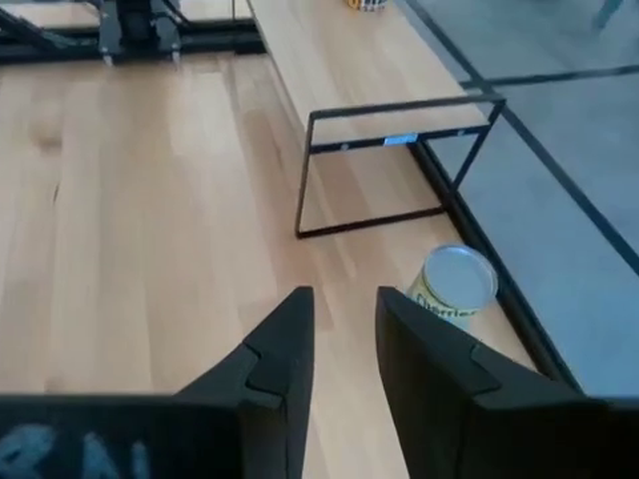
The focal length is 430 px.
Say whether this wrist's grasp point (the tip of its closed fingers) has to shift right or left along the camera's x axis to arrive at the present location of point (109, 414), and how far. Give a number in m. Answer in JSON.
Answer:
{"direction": "left", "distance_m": 0.022}

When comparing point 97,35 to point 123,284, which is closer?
point 123,284

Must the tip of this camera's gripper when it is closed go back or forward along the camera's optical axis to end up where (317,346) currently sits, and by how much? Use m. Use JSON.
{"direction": "forward", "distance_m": 0.331}

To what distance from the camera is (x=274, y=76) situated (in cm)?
70.5

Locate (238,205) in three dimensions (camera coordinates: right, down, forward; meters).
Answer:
(-0.102, -0.043, 0.536)

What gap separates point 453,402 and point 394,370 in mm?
26

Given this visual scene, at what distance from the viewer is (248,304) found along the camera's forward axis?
0.46 m

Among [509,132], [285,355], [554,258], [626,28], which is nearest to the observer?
[285,355]

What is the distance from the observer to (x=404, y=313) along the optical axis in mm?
90

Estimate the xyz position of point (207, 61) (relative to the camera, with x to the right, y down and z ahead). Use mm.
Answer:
(-190, -300, 709)

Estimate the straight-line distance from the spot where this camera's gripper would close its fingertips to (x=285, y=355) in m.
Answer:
0.04

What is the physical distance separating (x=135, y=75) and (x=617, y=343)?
5.461ft

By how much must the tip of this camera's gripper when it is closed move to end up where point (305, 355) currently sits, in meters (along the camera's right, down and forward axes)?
(-0.008, 0.005, -0.028)

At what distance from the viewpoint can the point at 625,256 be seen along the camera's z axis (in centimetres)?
173.5

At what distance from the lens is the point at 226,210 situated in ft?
1.73

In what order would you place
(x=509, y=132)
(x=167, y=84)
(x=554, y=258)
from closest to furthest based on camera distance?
(x=167, y=84) < (x=554, y=258) < (x=509, y=132)

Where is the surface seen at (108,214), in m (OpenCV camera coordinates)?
(-0.255, -0.030, 0.503)

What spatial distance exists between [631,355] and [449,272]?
1462mm

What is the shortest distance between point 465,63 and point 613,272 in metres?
1.41

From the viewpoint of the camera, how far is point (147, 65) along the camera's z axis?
2.239ft

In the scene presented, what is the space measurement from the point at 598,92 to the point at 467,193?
50.90 inches

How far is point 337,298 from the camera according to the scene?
1.564 ft

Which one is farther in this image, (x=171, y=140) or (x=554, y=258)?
(x=554, y=258)

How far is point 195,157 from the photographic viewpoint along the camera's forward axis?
22.63 inches

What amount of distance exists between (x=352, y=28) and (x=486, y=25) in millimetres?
2701

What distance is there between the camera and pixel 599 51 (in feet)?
9.01

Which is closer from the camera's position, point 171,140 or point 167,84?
point 171,140
